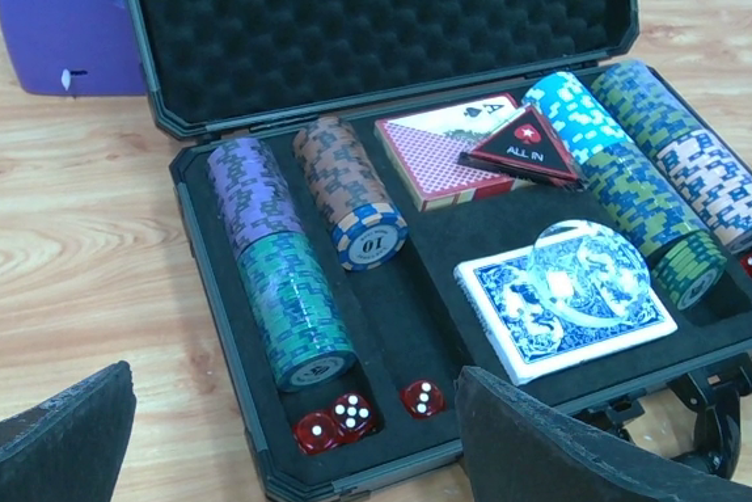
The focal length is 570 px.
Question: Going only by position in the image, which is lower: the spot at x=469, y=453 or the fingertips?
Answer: the spot at x=469, y=453

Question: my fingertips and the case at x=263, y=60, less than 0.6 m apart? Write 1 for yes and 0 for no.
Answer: 1

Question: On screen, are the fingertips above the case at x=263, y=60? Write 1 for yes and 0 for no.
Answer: 0

